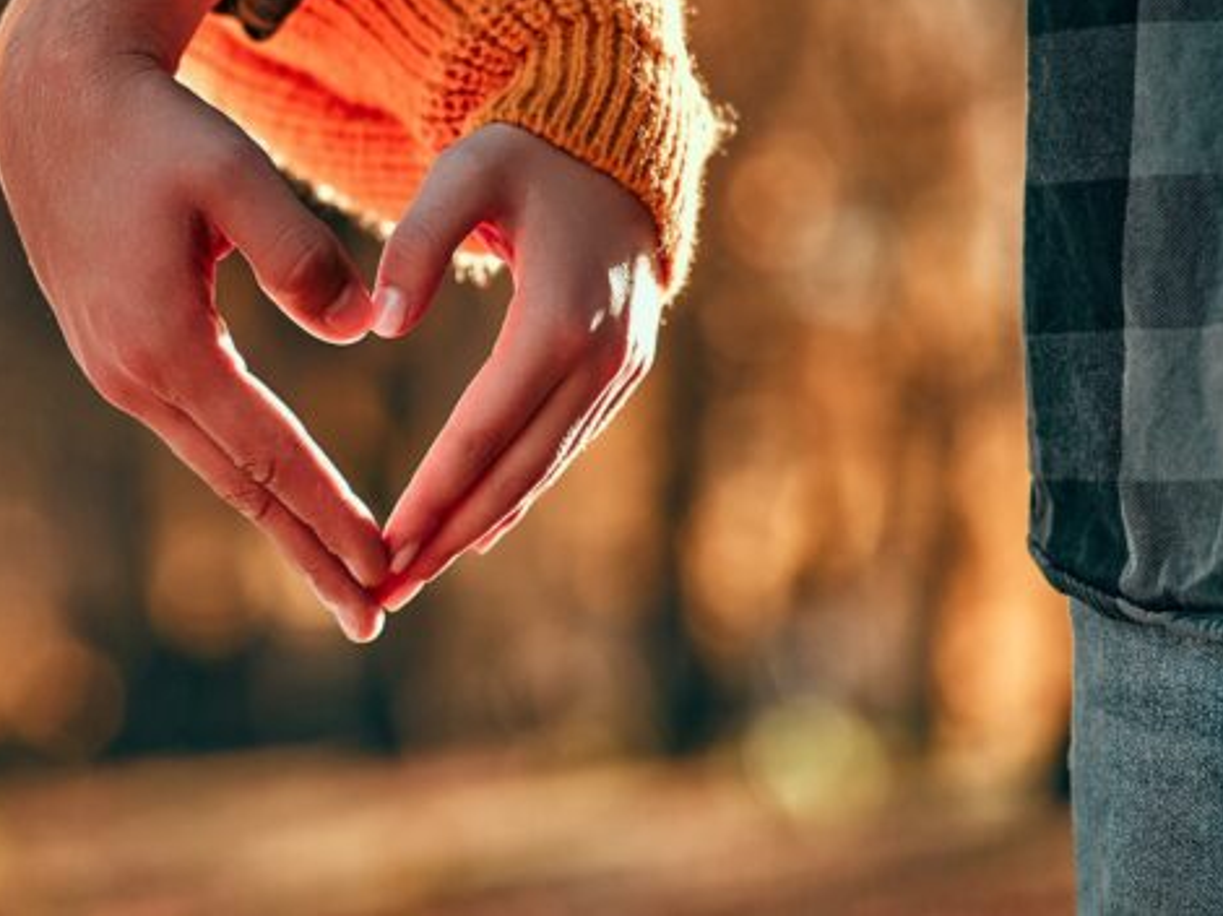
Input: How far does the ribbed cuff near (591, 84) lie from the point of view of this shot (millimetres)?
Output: Seen from the camera, the ribbed cuff near (591, 84) lies at a depth of 779 millimetres.
